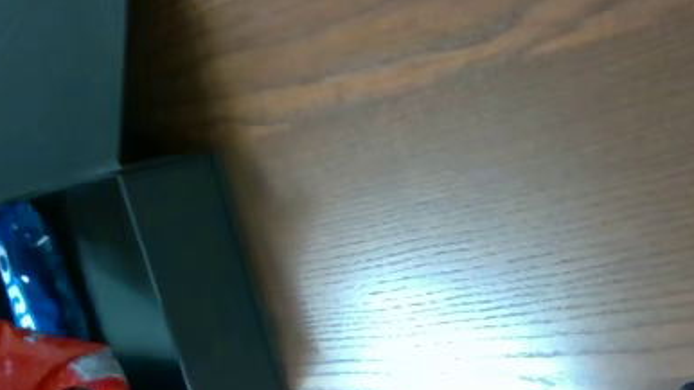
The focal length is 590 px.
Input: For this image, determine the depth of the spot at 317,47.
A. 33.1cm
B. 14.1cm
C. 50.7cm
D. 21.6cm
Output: A.
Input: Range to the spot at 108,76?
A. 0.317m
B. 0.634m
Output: A.
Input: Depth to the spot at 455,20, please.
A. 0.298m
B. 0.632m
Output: A.
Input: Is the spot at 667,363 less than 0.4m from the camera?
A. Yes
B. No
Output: A.
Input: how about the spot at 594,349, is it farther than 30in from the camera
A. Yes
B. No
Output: B.
